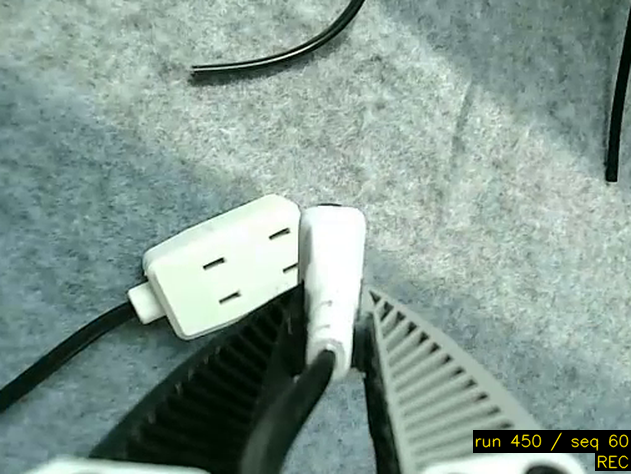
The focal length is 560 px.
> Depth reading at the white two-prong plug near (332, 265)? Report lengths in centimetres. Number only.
12.1
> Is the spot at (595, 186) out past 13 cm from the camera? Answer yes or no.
yes
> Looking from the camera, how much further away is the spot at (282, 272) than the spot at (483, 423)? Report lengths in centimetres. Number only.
9.8
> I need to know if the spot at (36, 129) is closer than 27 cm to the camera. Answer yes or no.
yes
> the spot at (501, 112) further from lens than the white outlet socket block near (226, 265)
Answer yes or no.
yes
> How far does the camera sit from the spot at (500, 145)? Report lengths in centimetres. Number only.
23.6
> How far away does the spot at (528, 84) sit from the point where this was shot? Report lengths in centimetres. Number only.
23.8
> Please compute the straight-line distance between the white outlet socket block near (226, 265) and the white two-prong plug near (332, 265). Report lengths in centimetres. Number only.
6.2
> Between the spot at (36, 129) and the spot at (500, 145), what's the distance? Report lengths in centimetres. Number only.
17.4
